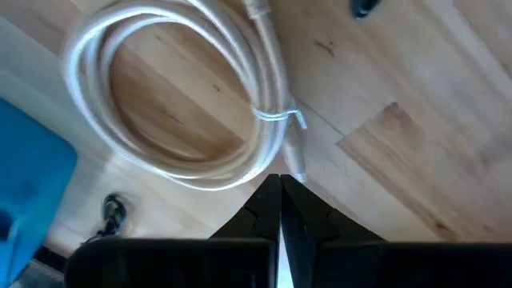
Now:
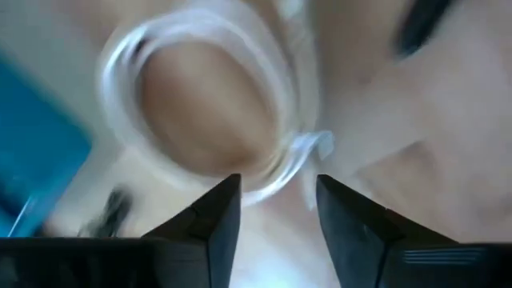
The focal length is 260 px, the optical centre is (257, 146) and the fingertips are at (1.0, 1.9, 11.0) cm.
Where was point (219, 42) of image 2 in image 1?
[184, 21]
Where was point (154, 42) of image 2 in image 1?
[119, 34]
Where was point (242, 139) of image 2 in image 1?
[219, 127]
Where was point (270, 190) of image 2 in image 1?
[252, 174]
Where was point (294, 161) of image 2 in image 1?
[272, 139]
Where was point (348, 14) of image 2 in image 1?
out of view
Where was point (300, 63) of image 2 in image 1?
[265, 35]
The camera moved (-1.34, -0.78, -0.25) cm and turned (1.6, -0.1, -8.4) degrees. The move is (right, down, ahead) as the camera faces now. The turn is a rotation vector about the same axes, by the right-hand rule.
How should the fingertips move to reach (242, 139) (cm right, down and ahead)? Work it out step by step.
In image 1: (219, 127)
Lens distortion: small
Corrected for the turn = (219, 127) rotated by (-1.6, 0.1, 8.4) degrees = (222, 129)
Disparity in x = 222 - 242 = -20 px
Pixels from centre = 222 - 257 = -35 px
Depth = (focal length × move right - pixels from centre × move ahead) / disparity = (260 × (-1.34) - (-35) × (-0.25)) / (-20) = (-348.4 - 8.75) / (-20) = -357.15 / (-20) = 17.9 cm
Right of the camera = (x - centre x) × depth / focal length = (242 - 257) × 17.9 / 260 = -1.0 cm
Down from the camera = (y - centre y) × depth / focal length = (139 - 146) × 17.9 / 260 = -0.5 cm
Offset = (right, down, depth) - fingertips = (-1.0, -0.5, 17.9) - (1.0, 1.9, 11.0) = (-2.0, -2.4, 6.9) cm
Between the fingers? no
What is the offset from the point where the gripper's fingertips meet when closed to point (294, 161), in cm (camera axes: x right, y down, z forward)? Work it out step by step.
In image 1: (272, 139)
Lens distortion: small
Corrected for the turn = (272, 139) rotated by (-1.6, 0.1, 8.4) degrees = (273, 149)
Disparity in x = 273 - 294 = -21 px
Pixels from centre = 273 - 257 = 16 px
Depth = (focal length × move right - pixels from centre × move ahead) / disparity = (260 × (-1.34) - 16 × (-0.25)) / (-21) = (-348.4 - (-4)) / (-21) = -344.4 / (-21) = 16.4 cm
Right of the camera = (x - centre x) × depth / focal length = (294 - 257) × 16.4 / 260 = 2.3 cm
Down from the camera = (y - centre y) × depth / focal length = (161 - 146) × 16.4 / 260 = 0.9 cm
Offset = (right, down, depth) - fingertips = (2.3, 0.9, 16.4) - (1.0, 1.9, 11.0) = (1.3, -1.0, 5.4) cm
Between the fingers? no
